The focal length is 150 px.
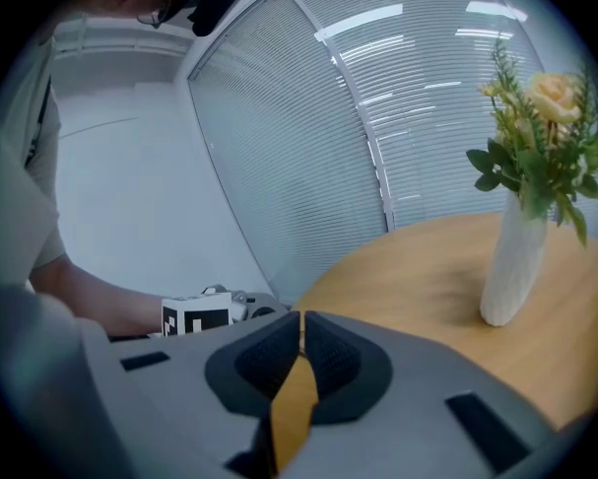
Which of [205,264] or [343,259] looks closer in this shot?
[343,259]

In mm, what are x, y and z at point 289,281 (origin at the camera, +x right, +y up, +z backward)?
(-85, -361, -1252)

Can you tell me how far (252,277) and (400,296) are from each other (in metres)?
1.39

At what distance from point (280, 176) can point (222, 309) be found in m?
0.81

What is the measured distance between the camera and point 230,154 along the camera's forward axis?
2.964 ft

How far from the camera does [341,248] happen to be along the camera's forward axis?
87.0 centimetres

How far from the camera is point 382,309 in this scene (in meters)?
0.25

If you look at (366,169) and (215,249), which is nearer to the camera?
(366,169)

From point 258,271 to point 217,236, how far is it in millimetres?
543

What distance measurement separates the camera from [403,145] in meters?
0.48

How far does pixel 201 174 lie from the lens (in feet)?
3.67

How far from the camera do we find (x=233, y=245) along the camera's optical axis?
1.33 meters

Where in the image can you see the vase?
(512,274)

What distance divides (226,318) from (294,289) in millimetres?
1177

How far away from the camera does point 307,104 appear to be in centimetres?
56.9

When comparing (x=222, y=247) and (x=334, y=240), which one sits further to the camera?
(x=222, y=247)

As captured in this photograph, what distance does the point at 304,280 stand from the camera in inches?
45.30

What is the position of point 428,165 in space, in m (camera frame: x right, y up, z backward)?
(0.534, 0.307, -0.459)
